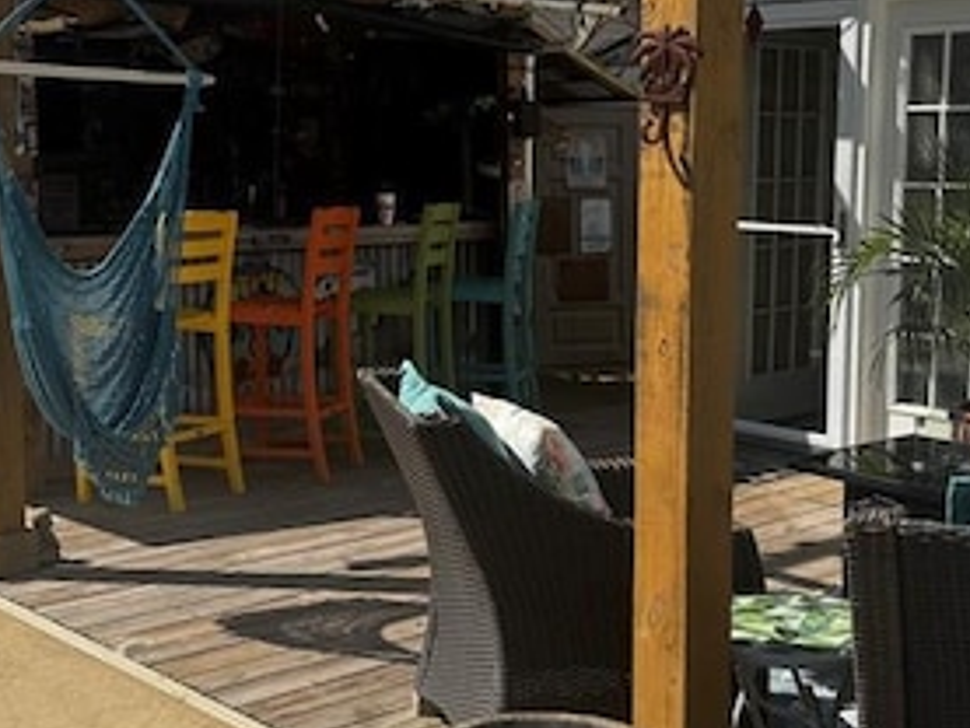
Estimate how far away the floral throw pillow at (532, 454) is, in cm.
307.8
